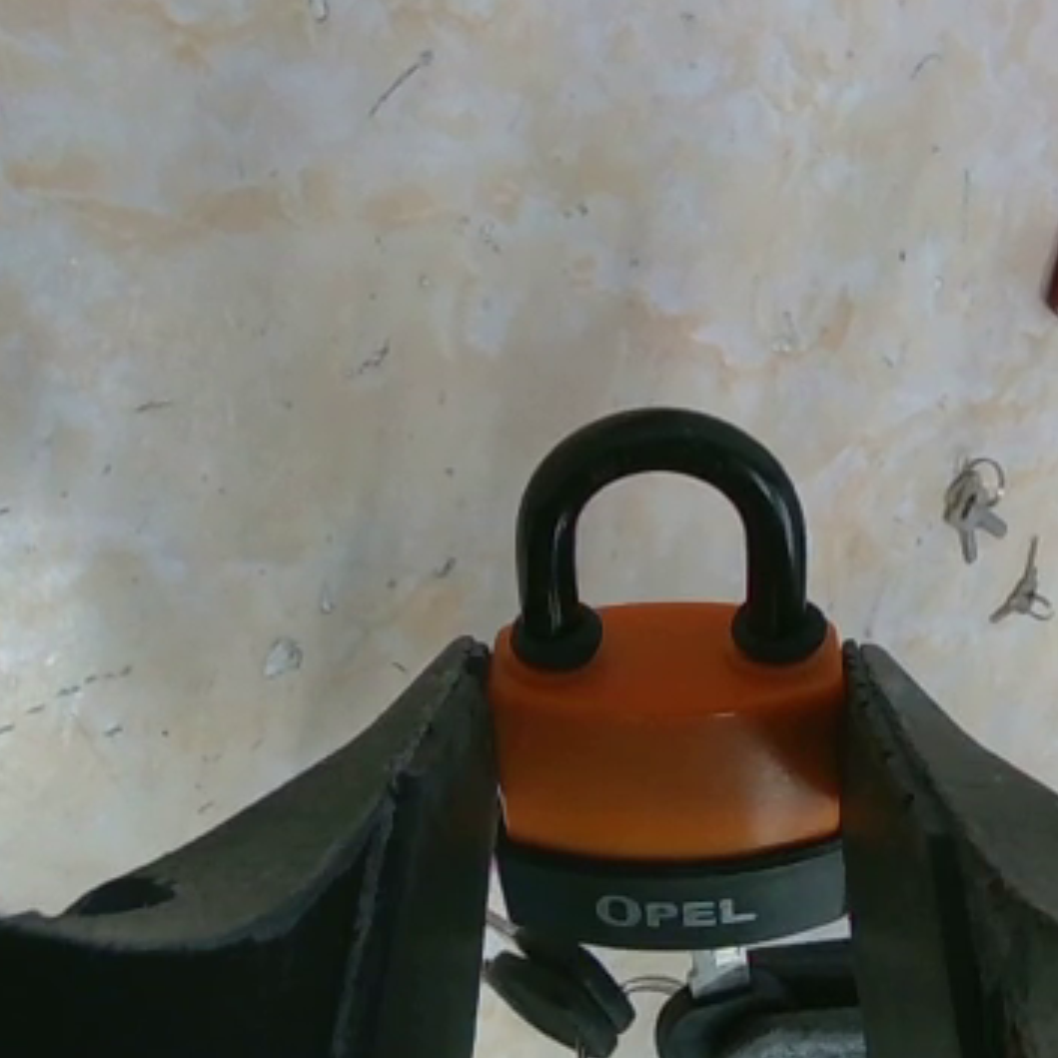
<question>Let's figure out how wide the padlock @ (666, 729) is.
[1] 2.2cm
[2] 0.6cm
[3] 1.2cm
[4] 4.0cm</question>
<answer>[4] 4.0cm</answer>
<question>What's the distance from my viewpoint to the black shackle @ (780, 624)?
[1] 6.6cm
[2] 13.2cm</question>
<answer>[2] 13.2cm</answer>
